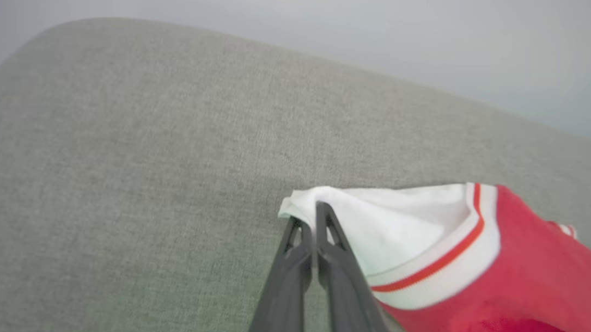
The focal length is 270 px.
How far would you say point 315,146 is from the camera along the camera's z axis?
231 millimetres

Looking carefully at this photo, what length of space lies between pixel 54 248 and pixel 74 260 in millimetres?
17

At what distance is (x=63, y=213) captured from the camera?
0.182 meters

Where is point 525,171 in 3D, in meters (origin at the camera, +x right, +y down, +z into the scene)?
(0.224, 0.005, 0.245)

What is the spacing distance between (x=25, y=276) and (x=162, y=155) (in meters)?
0.107

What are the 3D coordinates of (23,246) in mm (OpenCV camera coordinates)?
(-172, 51, 173)

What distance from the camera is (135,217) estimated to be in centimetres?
18.6

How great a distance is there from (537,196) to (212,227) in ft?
0.934

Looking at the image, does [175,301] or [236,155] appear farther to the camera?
[236,155]

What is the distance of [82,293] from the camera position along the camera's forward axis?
16.0cm

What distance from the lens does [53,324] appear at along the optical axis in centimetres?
15.1

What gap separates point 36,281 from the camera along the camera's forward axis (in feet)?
0.533

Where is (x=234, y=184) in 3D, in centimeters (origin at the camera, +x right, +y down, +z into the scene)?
(-4.5, 1.4, 20.5)

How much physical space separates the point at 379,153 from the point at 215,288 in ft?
0.542

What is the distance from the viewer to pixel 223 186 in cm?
20.3

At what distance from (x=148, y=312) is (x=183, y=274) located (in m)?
0.026

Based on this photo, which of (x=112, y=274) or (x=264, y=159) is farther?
(x=264, y=159)

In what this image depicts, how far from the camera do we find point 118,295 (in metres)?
0.160

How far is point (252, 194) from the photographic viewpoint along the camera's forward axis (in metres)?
0.202

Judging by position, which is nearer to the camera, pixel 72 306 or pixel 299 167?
pixel 72 306

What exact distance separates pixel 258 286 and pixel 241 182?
7.6 cm
